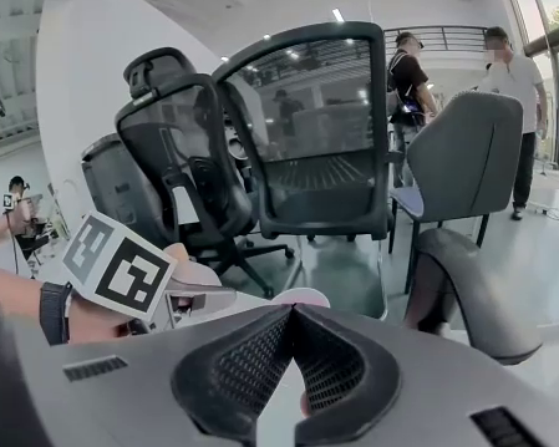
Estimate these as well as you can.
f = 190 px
<question>What's the depth to the spot at <207, 86>? Measure in millimetres.</question>
<answer>493 millimeters</answer>
<question>What's the distance from my viewpoint to the spot at <370, 50>? Measure in millimetres.</question>
<answer>289 millimeters</answer>
<question>Looking at this photo, what's the depth of the spot at <346, 364>? Measure in millimetres.</question>
<answer>64 millimeters</answer>
<question>In this picture, how far from the camera is the spot at <133, 116>? Measure in millimetres.</question>
<answer>552 millimeters</answer>
<question>Compute the depth of the spot at <321, 131> in camera coordinates. Measure in millimetres.</question>
<answer>483 millimeters</answer>
<question>Work out how far the spot at <255, 377> is from the camera's viewpoint. Measure in millimetres.</question>
<answer>76 millimeters</answer>
<question>How long would a straight line from the spot at <255, 377> to the spot at <163, 304> be? Measure in millimetres.</question>
<answer>131 millimeters</answer>
<question>Estimate how far from the lens the spot at <163, 304> is. Measure in millimetres.</question>
<answer>163 millimeters</answer>
